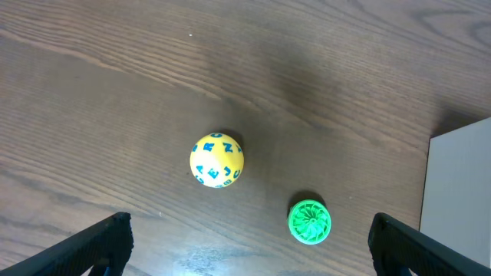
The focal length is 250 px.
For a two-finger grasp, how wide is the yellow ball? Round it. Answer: 6 centimeters.
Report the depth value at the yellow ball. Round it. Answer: 28 centimeters.
